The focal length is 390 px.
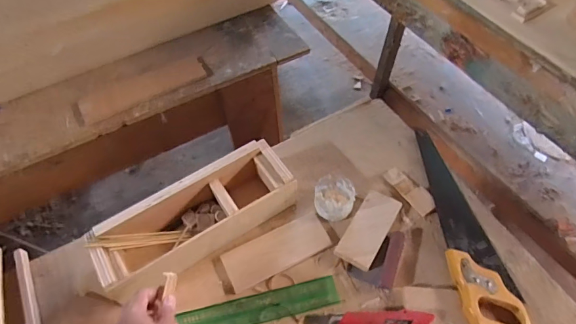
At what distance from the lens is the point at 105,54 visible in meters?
0.921

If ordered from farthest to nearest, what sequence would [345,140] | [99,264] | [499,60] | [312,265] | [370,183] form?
1. [499,60]
2. [345,140]
3. [370,183]
4. [312,265]
5. [99,264]

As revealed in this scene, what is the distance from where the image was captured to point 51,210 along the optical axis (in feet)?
4.869

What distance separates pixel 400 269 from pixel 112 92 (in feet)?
2.339

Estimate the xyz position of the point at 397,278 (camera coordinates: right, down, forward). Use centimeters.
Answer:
(17.0, 18.1, 61.3)

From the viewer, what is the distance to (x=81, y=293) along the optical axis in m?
0.606

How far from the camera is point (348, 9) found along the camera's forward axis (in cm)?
233.2

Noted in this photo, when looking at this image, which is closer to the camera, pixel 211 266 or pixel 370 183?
pixel 211 266

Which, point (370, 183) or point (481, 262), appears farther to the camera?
point (370, 183)

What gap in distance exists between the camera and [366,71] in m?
1.751

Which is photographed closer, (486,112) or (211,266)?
(211,266)

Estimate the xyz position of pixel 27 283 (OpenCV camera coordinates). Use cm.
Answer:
(-40.1, 18.8, 60.7)

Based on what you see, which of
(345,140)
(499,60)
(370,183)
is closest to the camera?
(370,183)

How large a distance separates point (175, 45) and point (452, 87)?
4.663 feet

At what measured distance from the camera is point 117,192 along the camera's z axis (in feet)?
5.260

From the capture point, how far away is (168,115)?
0.970m

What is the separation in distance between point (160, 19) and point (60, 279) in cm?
63.7

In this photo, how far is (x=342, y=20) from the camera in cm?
236.2

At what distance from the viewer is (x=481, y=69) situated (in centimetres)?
118.8

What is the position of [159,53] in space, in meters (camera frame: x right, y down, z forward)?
(-0.318, -0.267, 0.969)

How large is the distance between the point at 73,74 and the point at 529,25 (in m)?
1.199

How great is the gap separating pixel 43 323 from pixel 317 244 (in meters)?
0.422

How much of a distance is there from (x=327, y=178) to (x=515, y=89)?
769 mm
